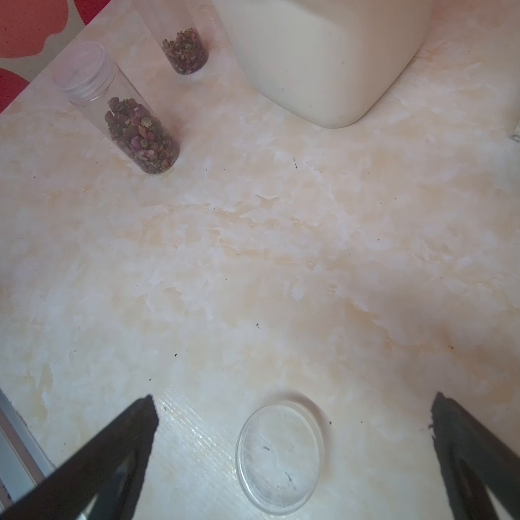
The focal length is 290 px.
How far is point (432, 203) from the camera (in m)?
0.27
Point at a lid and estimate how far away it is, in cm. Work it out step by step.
Location: (280, 458)
Edge pixels: (236, 445), (321, 467)
Size in the image = √((321 − 236)² + (467 − 445)²) = 88 px
Actual size ≈ 6.7 cm
Distance from the camera = focal length × actual size / size in the image = 290 × 6.7 / 88 = 22.1 cm
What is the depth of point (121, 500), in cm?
8.0
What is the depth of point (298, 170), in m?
0.32
